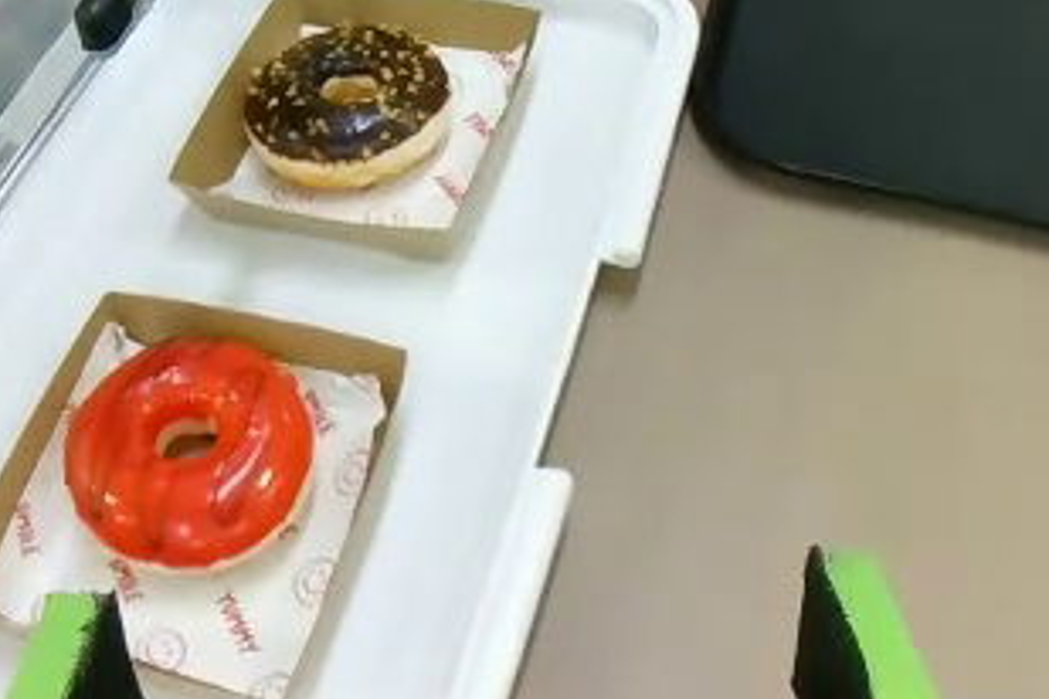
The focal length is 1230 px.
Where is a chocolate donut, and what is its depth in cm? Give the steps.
Position in the image: (351, 103)
Edges: (246, 106), (449, 106)
Apparent size = 449 - 246 = 203 px
Physical size: about 9.1 cm
Depth = focal length * physical size / apparent size = 1230 * 9.1 / 203 = 55.1 cm
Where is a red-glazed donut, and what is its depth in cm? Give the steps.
Position in the image: (201, 510)
Edges: (69, 454), (310, 454)
Apparent size = 310 - 69 = 241 px
Physical size: about 8.8 cm
Depth = focal length * physical size / apparent size = 1230 * 8.8 / 241 = 44.9 cm
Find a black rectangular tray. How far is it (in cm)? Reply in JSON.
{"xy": [948, 25], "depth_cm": 58.0}
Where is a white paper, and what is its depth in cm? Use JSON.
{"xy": [229, 629], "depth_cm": 41.9}
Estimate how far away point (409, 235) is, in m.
0.503
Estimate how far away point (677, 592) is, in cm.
41.2
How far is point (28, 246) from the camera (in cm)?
55.4
